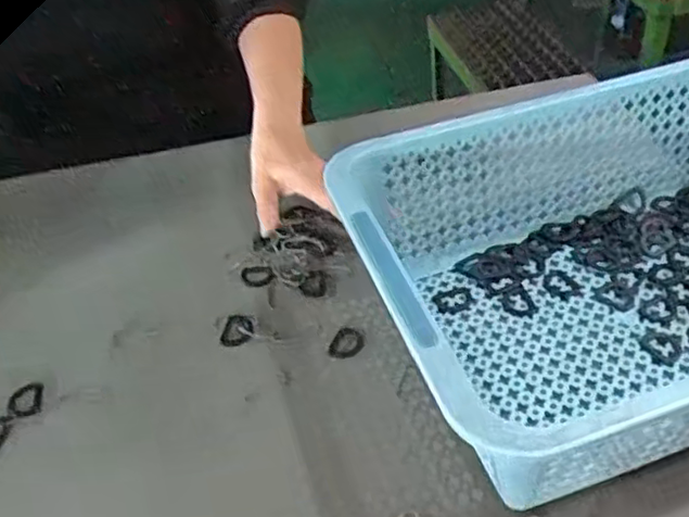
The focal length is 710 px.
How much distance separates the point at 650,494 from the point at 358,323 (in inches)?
9.55

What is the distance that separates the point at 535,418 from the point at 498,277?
0.14m

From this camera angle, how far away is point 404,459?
472 mm

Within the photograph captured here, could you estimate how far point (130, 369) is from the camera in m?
0.55

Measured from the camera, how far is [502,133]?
0.57 metres

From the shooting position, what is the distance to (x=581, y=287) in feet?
1.88

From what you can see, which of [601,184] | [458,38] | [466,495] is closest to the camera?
[466,495]

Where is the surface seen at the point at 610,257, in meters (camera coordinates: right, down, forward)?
(0.223, 0.000, 0.589)

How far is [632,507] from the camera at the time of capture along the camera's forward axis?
419 mm

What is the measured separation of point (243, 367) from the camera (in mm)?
534

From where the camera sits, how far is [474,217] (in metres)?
0.60

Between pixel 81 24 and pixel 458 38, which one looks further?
pixel 458 38

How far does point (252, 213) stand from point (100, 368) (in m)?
0.19

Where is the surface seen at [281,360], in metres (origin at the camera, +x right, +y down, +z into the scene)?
(-0.047, 0.076, 0.538)

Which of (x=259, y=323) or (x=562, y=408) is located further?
(x=259, y=323)

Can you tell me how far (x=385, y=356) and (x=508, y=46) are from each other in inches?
59.40

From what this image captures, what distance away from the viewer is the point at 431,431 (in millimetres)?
485

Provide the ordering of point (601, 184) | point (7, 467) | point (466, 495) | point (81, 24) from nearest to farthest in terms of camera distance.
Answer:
point (466, 495), point (7, 467), point (601, 184), point (81, 24)

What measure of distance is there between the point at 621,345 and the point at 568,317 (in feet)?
0.15

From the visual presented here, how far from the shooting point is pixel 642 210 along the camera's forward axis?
24.99 inches

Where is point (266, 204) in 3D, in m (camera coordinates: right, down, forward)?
(-0.071, -0.049, 0.653)

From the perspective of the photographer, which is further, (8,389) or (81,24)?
(81,24)

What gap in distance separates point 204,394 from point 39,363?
0.473 ft
